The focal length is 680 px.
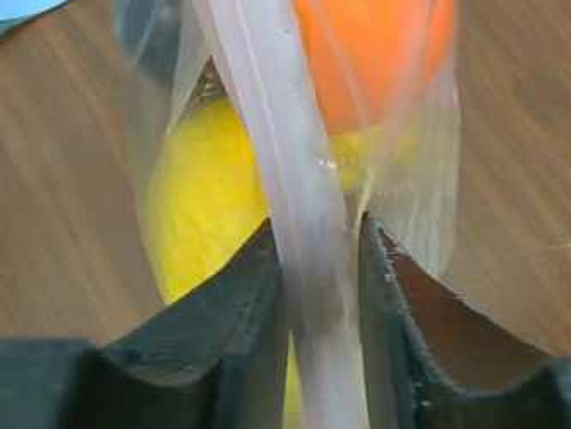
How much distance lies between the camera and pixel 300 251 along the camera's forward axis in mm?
133

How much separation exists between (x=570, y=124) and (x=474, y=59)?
69mm

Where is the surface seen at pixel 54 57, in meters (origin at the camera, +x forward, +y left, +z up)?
(0.405, 0.138, 0.094)

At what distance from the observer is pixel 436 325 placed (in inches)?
3.40

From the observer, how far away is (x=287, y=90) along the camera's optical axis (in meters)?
0.12

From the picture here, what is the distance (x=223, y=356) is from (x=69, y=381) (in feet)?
0.14

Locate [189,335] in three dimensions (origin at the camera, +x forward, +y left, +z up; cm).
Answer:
(8.5, 1.2, -1.5)

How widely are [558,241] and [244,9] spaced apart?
0.32 meters

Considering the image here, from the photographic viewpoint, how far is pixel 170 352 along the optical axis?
7.9 cm

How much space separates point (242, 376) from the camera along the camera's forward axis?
2.68 inches

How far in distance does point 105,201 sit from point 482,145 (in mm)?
221

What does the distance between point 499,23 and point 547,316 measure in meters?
0.18

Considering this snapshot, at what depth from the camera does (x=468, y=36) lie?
1.313ft

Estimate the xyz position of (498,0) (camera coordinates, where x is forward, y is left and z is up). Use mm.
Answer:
(403, -133, 133)

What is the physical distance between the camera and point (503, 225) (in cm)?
38.2

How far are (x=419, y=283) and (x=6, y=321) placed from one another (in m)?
0.33

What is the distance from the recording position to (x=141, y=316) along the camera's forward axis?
1.249 ft

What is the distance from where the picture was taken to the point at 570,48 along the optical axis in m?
0.40
